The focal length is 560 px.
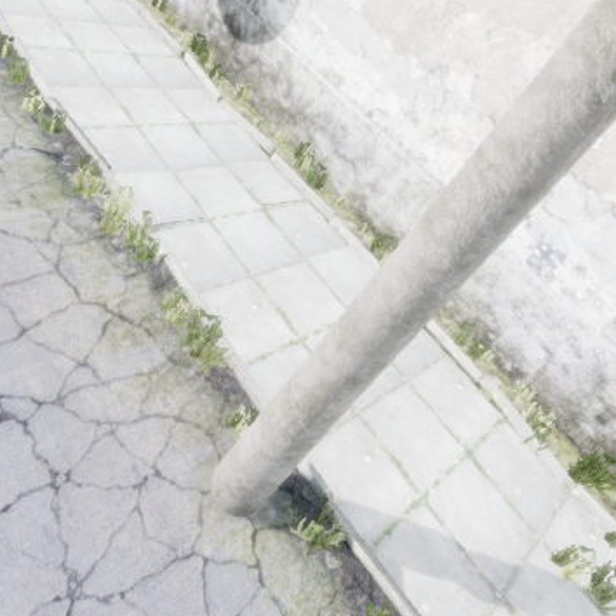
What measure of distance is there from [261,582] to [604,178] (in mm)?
5507

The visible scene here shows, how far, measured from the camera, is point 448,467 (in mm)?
6459

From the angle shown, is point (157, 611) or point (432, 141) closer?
point (157, 611)

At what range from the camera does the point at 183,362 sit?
5.60 meters

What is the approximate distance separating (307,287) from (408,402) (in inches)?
71.2

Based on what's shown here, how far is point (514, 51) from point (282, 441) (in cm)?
553

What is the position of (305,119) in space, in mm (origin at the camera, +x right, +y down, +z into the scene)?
(-50, -3214, 9024)

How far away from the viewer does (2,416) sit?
176 inches

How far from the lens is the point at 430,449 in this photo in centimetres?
649

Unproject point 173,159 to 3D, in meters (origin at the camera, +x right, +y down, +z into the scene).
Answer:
(-1.93, -2.14, 7.60)

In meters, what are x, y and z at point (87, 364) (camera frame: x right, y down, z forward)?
(-2.00, 0.48, 5.08)

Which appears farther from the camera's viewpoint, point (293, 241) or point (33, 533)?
point (293, 241)

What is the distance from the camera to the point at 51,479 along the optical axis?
173 inches

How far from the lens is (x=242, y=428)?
526 centimetres

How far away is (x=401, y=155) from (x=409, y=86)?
3.31ft

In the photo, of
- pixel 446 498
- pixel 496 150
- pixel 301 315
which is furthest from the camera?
pixel 301 315

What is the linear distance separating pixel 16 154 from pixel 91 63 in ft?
9.33

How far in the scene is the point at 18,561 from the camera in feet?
13.1

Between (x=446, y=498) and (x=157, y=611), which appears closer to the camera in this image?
(x=157, y=611)

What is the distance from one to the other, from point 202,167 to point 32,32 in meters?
3.66

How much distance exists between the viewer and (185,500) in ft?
15.8

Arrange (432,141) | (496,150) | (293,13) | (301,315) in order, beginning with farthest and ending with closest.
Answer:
(293,13)
(432,141)
(301,315)
(496,150)

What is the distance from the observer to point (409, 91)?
7.68 metres
